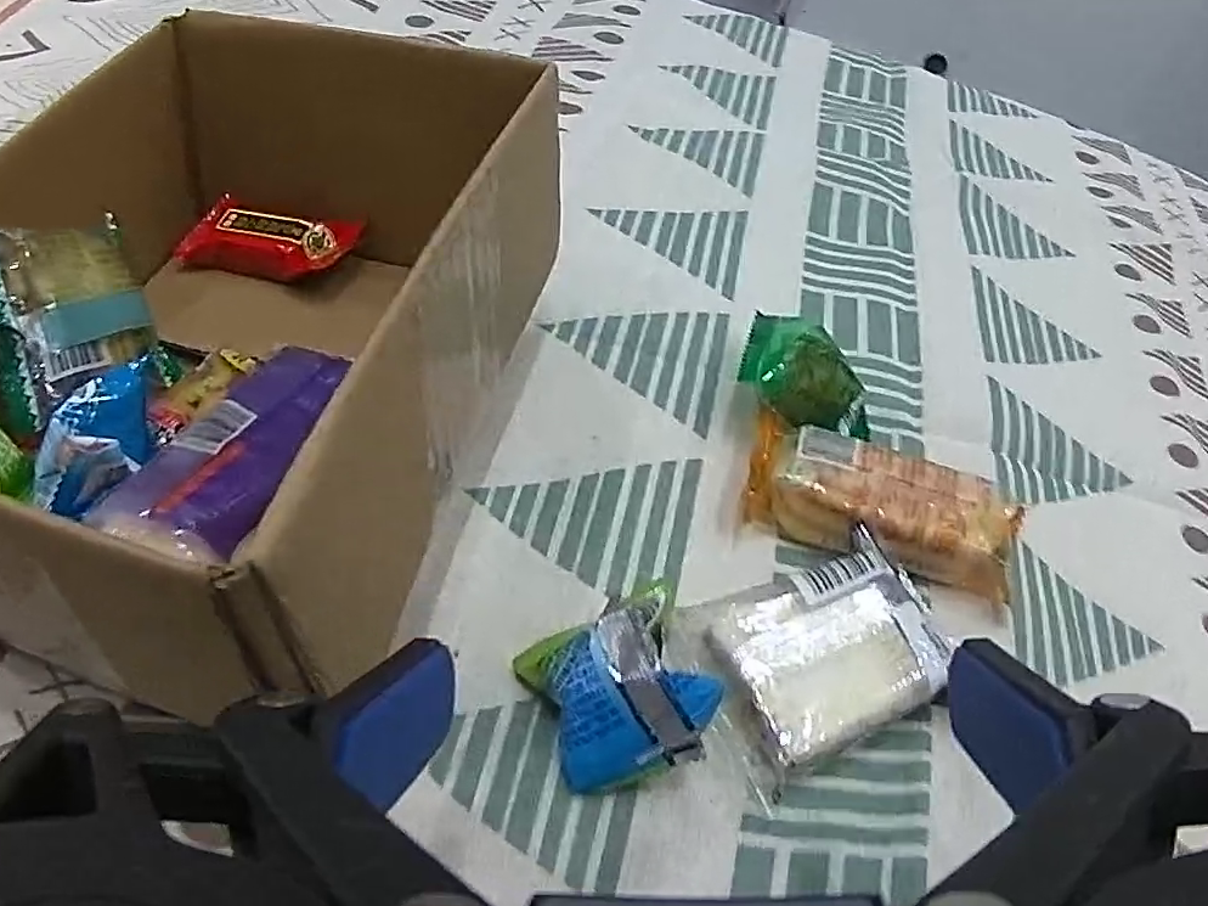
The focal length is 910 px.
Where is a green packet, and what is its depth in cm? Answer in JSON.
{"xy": [792, 361], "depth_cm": 30.9}
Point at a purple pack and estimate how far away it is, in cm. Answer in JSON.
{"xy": [199, 497], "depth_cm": 17.3}
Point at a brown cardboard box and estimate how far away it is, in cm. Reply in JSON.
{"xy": [408, 136], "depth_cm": 28.4}
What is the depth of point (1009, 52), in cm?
142.9
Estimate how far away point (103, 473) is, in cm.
19.0
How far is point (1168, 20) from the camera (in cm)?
130.2
